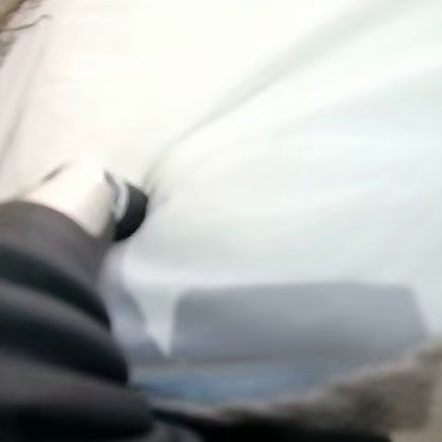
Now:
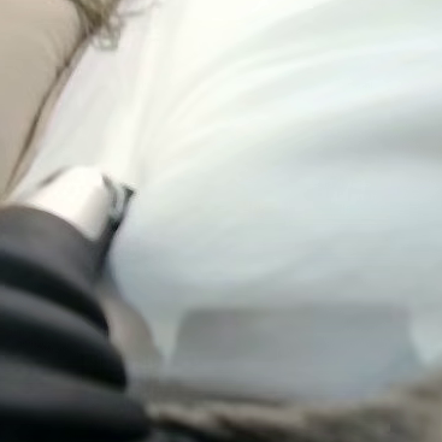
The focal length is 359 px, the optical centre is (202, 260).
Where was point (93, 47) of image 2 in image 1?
out of view
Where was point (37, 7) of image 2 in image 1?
out of view
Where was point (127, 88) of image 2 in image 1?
[0, 112]
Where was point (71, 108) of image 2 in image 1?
out of view
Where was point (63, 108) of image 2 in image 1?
out of view
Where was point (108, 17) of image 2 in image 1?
out of view
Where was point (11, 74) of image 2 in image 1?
out of view
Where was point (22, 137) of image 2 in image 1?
out of view
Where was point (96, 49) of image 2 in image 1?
out of view
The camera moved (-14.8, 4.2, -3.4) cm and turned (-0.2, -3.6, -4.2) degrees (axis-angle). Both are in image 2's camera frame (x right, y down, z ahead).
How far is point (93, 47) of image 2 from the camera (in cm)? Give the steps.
In image 1: out of view, so can't triangulate
Depth ≈ 83.2 cm
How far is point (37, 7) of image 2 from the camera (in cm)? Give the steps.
In image 1: out of view, so can't triangulate
Depth ≈ 83.3 cm
